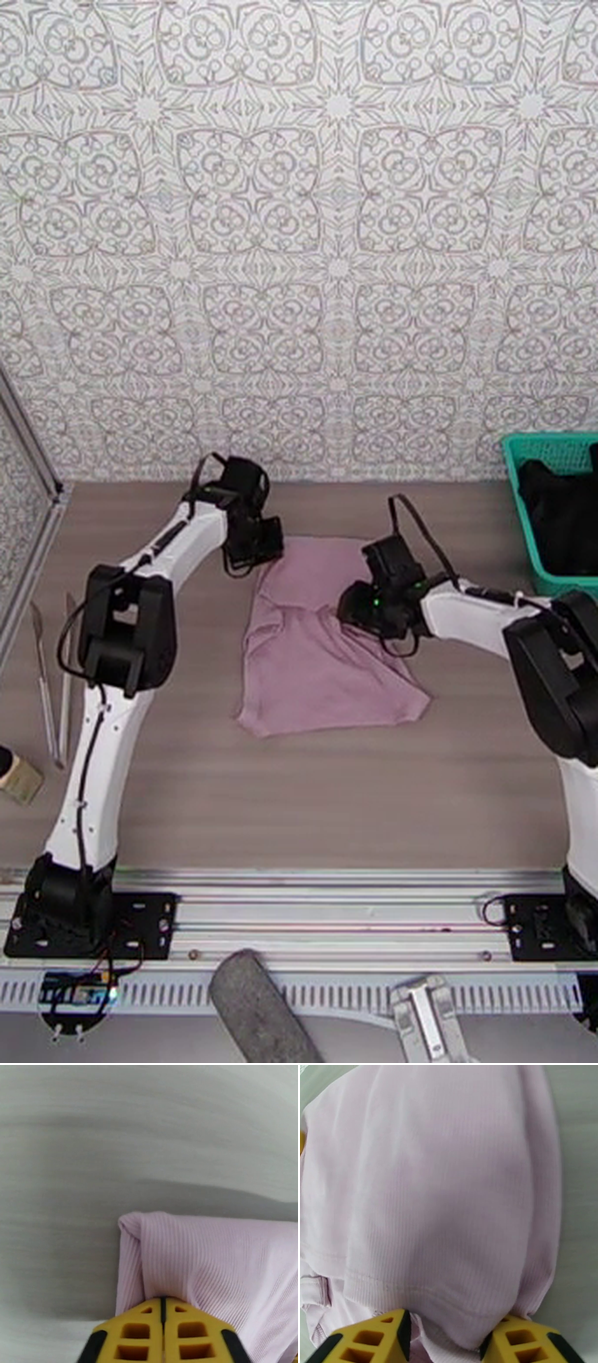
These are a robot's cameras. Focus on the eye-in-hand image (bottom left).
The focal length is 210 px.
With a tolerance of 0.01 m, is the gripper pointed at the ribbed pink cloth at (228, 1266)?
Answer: No
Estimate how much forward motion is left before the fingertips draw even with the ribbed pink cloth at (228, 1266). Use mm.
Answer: 11 mm
